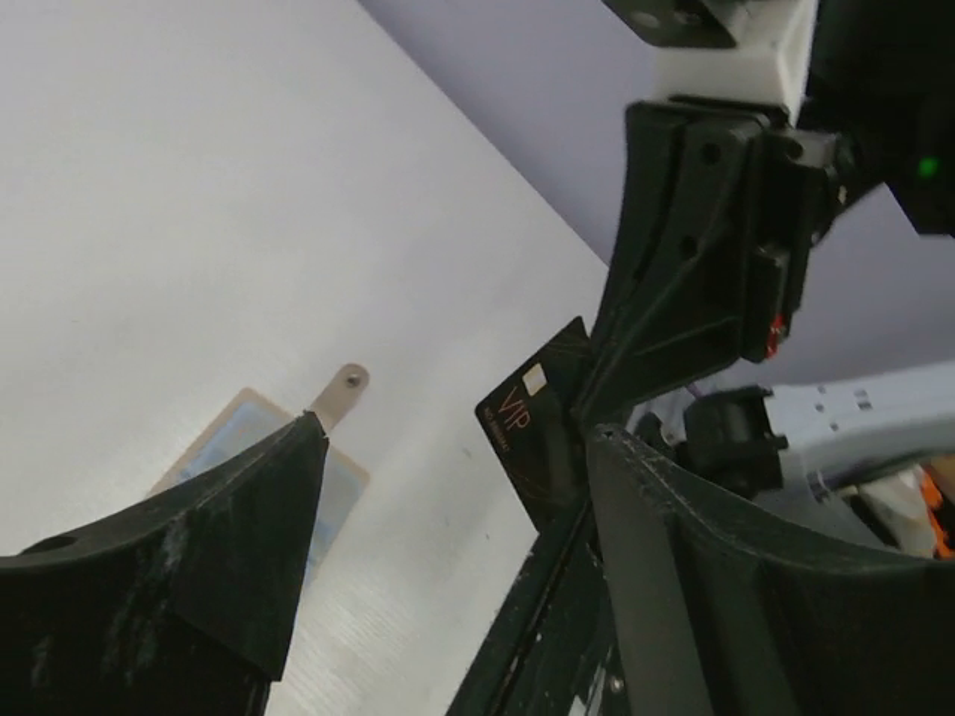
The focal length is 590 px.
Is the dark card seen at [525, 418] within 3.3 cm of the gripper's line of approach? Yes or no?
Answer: no
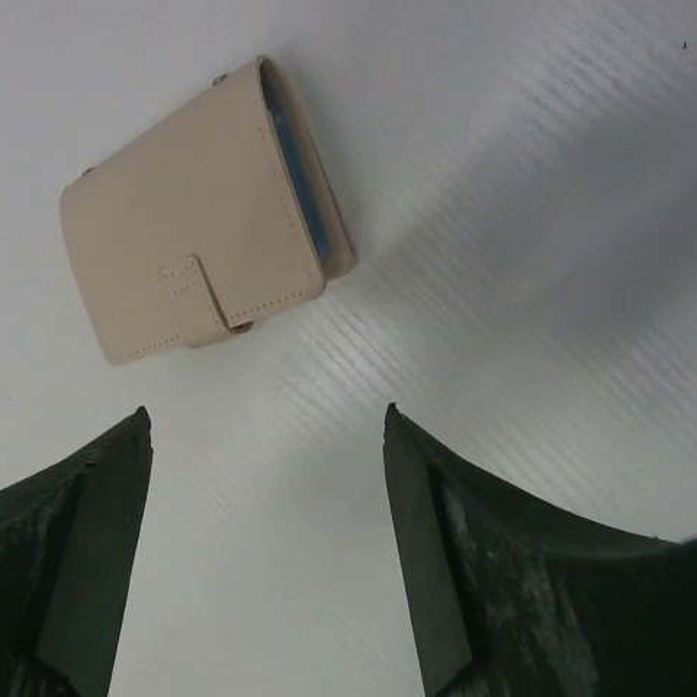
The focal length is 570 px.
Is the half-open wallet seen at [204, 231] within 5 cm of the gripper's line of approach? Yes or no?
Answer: yes
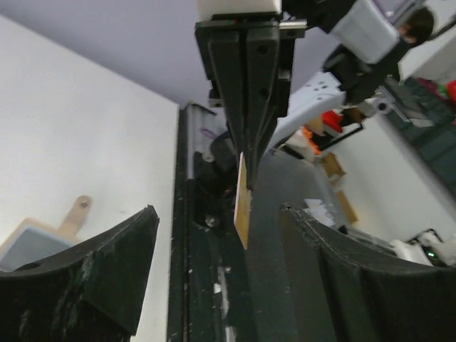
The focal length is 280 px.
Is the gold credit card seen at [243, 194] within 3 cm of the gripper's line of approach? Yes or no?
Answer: no
